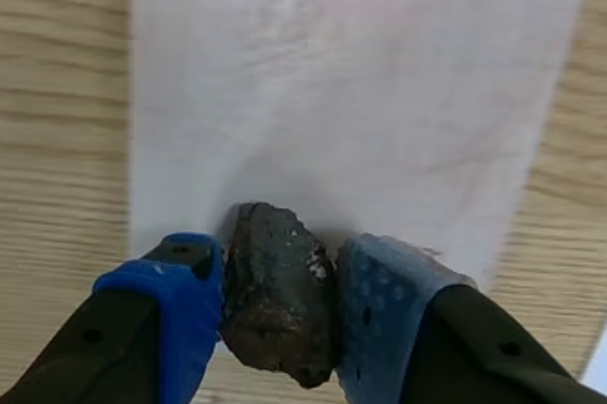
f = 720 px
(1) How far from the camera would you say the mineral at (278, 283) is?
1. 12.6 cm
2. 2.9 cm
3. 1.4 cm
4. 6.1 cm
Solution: 1
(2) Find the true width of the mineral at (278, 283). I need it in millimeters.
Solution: 20 mm.
